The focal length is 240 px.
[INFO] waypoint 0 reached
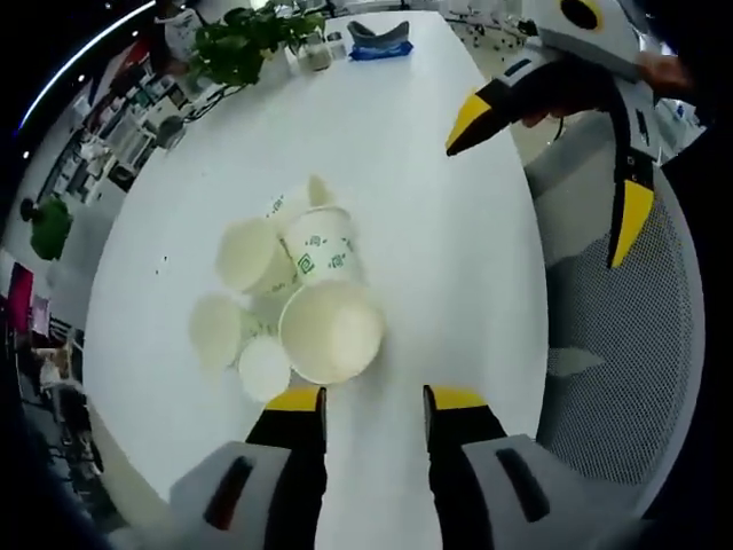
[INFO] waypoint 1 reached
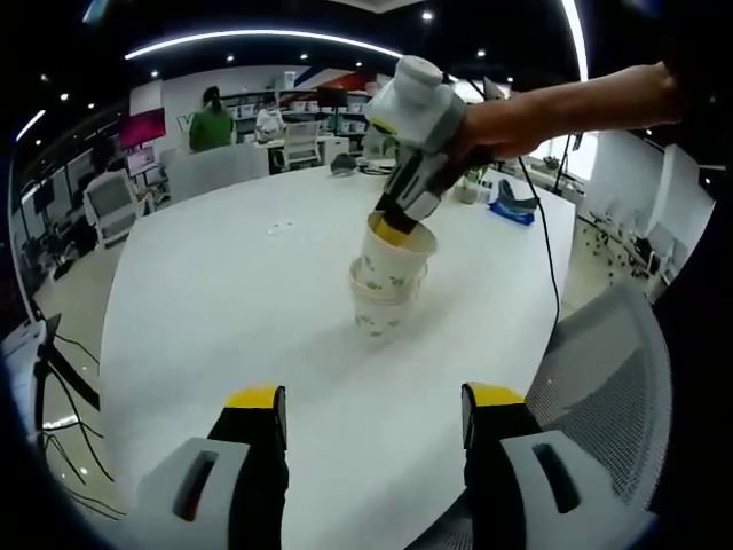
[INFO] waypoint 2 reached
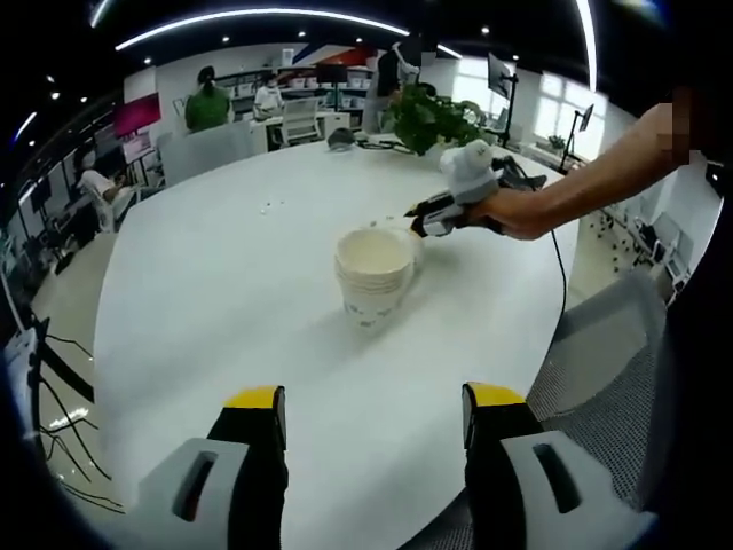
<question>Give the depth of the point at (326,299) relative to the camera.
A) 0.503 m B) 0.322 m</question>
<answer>B</answer>
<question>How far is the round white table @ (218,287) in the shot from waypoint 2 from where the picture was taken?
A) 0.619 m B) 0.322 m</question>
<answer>B</answer>
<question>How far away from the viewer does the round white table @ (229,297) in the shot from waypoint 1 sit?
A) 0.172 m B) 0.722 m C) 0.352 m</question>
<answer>C</answer>
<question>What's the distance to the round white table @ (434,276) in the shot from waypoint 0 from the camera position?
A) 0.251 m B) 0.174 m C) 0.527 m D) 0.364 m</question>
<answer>A</answer>
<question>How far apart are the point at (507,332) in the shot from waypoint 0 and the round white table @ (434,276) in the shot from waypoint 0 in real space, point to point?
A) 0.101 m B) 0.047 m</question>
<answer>A</answer>
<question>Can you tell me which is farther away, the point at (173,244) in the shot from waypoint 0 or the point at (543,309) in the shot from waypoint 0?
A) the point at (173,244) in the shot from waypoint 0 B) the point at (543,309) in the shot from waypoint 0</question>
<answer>A</answer>
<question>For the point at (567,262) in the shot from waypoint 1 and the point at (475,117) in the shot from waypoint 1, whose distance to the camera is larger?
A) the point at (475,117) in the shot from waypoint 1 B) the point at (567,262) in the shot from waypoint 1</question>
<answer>B</answer>
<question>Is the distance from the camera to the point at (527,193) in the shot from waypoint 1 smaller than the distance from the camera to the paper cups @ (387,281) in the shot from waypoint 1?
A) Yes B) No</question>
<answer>B</answer>
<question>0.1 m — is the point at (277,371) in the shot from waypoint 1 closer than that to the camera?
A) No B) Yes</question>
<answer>A</answer>
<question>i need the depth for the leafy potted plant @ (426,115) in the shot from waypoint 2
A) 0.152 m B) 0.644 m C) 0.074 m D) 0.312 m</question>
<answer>B</answer>
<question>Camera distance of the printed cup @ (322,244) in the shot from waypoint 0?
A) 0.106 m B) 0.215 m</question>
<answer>B</answer>
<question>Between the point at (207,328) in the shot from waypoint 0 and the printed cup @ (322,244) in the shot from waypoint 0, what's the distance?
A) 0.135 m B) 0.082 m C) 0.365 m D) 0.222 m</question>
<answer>A</answer>
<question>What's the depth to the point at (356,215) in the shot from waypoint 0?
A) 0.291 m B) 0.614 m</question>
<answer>A</answer>
